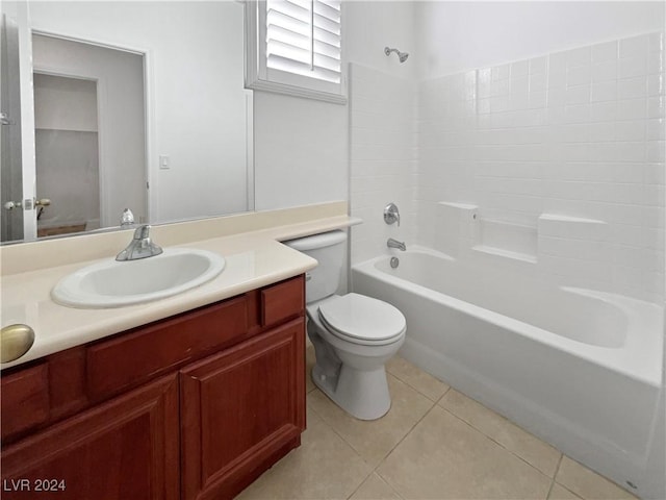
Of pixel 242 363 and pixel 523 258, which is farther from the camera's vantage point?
pixel 523 258

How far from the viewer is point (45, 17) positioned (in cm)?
109

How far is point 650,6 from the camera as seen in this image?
1551 mm

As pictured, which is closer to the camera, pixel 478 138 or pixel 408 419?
pixel 408 419

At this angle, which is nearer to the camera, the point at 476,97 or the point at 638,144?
the point at 638,144

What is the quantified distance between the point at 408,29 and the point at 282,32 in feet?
3.95

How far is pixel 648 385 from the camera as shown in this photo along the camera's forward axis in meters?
1.11

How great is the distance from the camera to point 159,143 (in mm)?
1336

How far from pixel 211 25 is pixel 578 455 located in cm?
234

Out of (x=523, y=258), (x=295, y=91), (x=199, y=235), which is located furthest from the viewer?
(x=523, y=258)

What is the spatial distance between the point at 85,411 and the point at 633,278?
2304 millimetres

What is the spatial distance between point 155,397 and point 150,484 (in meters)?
0.25

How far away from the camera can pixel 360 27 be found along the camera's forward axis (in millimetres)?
2035

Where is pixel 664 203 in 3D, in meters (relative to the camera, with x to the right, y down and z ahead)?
(1.58, -0.22, 1.58)

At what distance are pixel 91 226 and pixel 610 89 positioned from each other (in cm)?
245

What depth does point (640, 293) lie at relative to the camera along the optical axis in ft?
5.51

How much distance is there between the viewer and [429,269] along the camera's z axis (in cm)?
250

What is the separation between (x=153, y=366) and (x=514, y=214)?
6.89 ft

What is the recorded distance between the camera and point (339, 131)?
202 centimetres

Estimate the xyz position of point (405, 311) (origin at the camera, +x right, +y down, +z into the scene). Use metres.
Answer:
(0.42, 0.36, 1.94)

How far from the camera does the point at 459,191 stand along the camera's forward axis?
2.35 m

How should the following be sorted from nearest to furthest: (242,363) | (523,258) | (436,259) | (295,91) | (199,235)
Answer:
(242,363) < (199,235) < (295,91) < (523,258) < (436,259)

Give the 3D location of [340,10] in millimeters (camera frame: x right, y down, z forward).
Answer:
(44, -1346, 1869)
